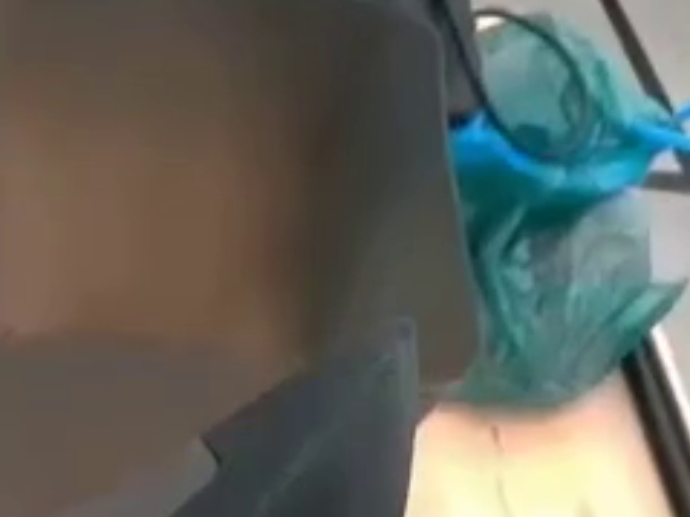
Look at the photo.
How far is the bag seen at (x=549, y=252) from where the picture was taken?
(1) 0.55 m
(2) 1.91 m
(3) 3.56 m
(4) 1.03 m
(1)
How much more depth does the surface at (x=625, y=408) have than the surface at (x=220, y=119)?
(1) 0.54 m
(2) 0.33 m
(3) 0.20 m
(3)
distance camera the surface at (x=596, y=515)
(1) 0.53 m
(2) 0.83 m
(1)
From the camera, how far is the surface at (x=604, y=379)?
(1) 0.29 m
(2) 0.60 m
(2)
